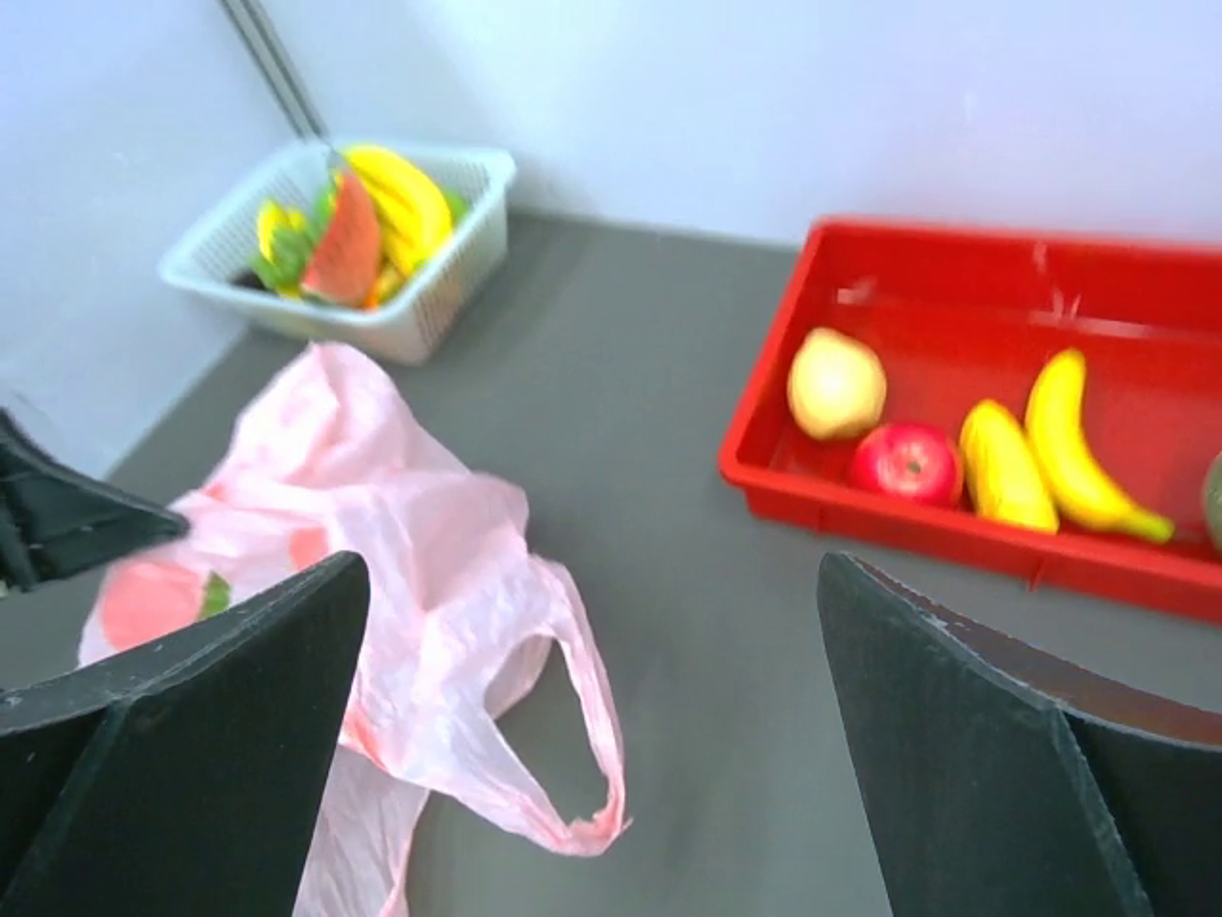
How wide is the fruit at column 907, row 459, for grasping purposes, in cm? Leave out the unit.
6.8
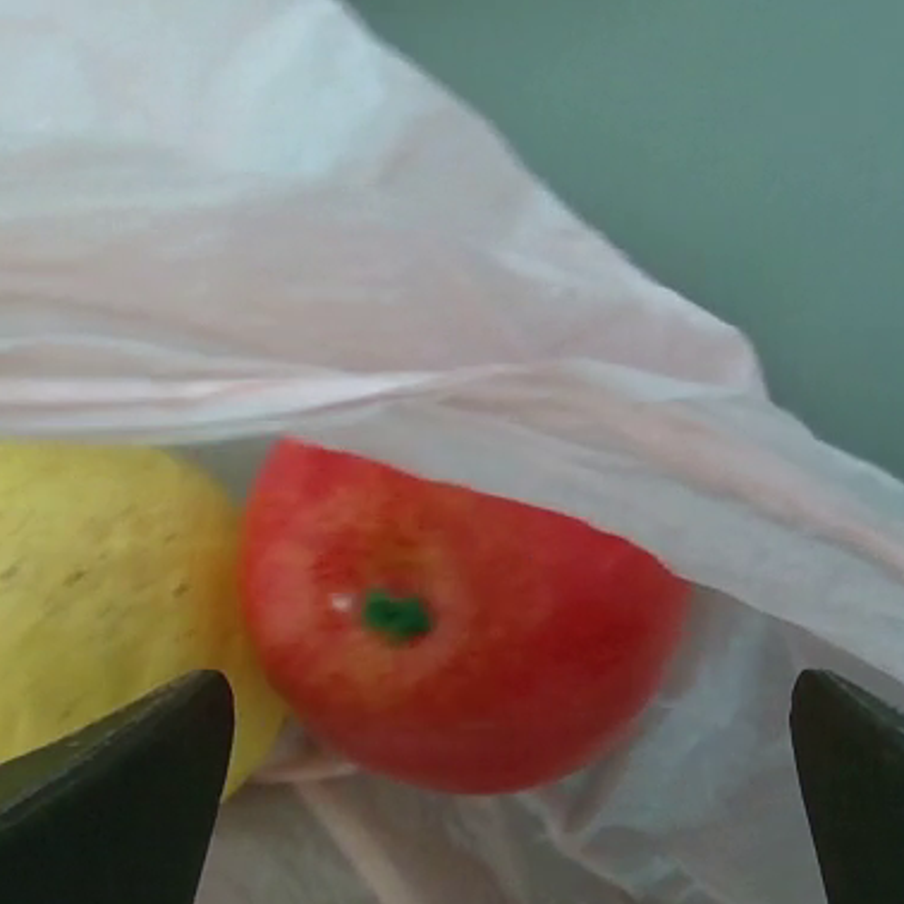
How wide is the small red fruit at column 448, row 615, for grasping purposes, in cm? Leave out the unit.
4.9
